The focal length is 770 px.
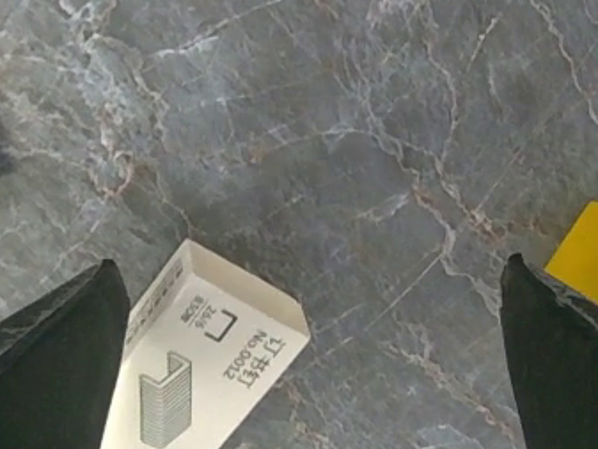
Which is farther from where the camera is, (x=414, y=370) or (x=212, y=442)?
(x=414, y=370)

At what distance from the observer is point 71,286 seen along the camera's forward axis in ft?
0.43

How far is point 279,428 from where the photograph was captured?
0.19m

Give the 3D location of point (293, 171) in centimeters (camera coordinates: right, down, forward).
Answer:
(-0.1, -1.1, 16.2)

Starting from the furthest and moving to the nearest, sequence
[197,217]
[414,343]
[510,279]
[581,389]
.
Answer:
1. [414,343]
2. [197,217]
3. [510,279]
4. [581,389]

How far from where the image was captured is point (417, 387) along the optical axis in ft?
0.63

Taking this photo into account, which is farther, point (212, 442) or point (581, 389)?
point (212, 442)

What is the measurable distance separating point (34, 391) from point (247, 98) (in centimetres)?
7.4

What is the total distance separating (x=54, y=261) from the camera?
164mm

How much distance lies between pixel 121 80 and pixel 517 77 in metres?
0.08

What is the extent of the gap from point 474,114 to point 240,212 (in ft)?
0.18

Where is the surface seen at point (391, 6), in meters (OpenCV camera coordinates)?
(0.018, -0.043, 0.149)

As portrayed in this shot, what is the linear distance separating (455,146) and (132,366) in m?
0.08

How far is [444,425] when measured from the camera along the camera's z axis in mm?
200

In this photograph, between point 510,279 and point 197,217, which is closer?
point 510,279

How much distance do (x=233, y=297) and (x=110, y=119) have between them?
0.04 m

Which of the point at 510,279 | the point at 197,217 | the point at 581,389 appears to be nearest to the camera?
the point at 581,389

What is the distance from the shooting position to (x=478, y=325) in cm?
18.7

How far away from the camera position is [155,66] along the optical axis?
0.15 meters

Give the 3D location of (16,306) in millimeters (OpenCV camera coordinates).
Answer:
(-61, 17, 168)

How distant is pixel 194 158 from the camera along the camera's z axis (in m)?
0.16

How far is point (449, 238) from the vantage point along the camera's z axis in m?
0.17

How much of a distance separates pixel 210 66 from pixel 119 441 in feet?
0.27
